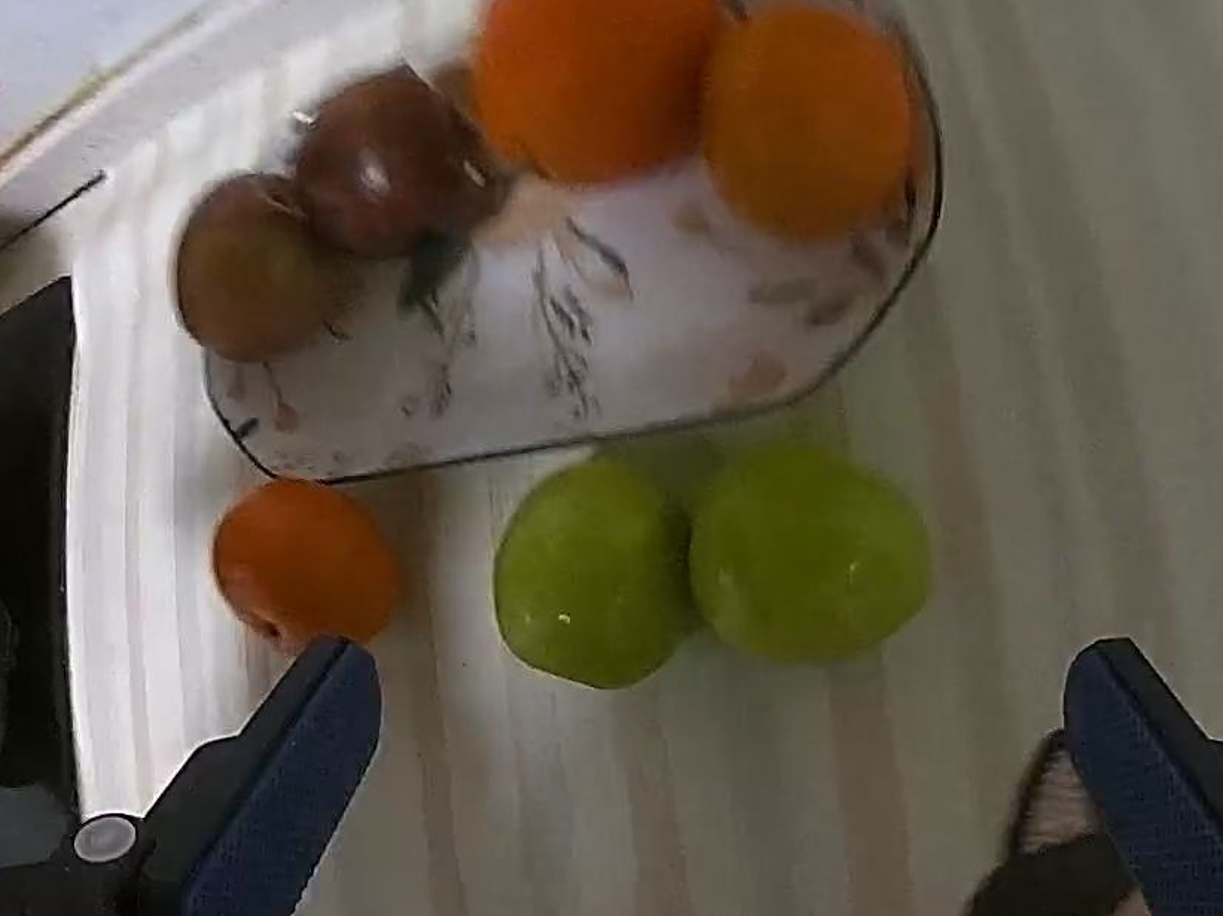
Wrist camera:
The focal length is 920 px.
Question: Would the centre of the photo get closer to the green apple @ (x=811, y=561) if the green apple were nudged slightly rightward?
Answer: no

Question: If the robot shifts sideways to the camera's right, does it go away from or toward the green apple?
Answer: toward

